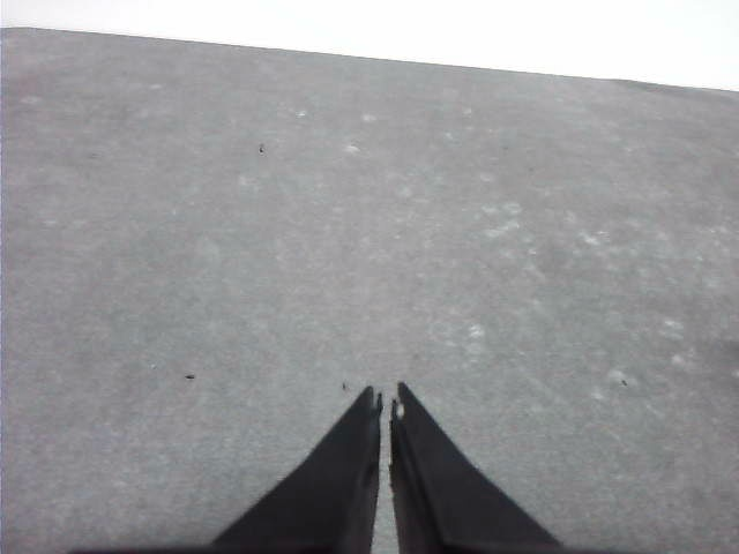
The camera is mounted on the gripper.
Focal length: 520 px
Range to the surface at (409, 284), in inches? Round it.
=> 13
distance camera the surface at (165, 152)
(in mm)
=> 419
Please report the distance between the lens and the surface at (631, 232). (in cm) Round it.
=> 40
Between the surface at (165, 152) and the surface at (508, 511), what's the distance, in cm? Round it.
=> 41
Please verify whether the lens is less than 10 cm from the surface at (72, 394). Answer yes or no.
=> No.
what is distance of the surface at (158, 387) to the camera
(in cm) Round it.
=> 24
